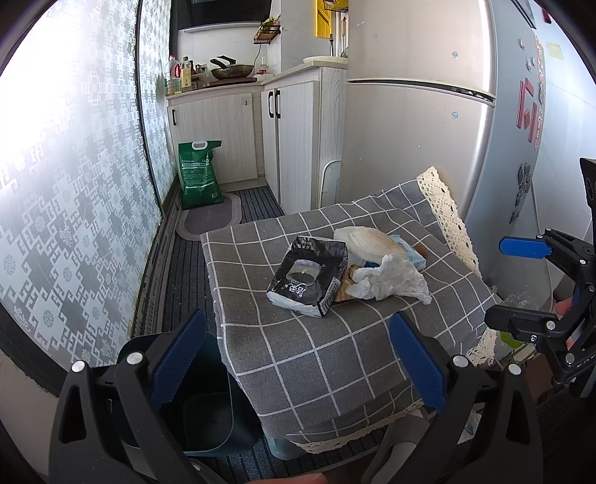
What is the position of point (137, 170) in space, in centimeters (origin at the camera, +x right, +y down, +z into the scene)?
(-61.1, -29.3, 69.5)

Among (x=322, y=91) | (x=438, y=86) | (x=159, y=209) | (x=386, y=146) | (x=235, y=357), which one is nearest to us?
(x=235, y=357)

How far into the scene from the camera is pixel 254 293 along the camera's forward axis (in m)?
0.211

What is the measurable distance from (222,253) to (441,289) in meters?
0.239

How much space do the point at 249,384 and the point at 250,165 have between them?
146.2cm

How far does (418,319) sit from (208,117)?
1438 mm

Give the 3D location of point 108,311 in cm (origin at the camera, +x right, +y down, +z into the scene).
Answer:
(-45.1, 15.6, 39.9)

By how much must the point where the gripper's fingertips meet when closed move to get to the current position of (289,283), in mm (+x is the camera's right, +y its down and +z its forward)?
(-5, -2, 67)

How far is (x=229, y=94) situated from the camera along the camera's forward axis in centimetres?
110.7

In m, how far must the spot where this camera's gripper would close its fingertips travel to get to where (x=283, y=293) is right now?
0.066

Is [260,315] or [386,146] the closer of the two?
[260,315]

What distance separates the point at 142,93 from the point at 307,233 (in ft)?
3.686

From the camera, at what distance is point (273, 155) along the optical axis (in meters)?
1.098

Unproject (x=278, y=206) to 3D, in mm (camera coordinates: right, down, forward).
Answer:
(-103, -231, 1315)

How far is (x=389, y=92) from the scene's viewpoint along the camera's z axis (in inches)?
13.39

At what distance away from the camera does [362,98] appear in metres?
0.430

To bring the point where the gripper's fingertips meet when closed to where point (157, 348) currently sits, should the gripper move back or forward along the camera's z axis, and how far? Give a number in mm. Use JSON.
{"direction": "back", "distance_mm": 59}

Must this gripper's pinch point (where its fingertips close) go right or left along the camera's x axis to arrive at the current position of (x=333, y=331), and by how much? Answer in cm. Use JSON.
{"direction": "right", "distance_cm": 3.0}

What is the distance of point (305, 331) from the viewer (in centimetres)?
17.4

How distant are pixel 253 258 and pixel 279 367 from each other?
13.3 cm

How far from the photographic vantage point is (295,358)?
0.160 meters

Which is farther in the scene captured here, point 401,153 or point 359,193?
point 359,193

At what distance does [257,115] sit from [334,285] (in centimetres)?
137.8

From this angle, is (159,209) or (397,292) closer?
(397,292)

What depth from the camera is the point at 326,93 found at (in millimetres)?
519

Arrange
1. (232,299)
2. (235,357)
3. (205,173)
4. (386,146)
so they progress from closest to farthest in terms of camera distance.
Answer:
1. (235,357)
2. (232,299)
3. (386,146)
4. (205,173)

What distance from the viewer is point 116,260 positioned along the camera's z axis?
19.32 inches
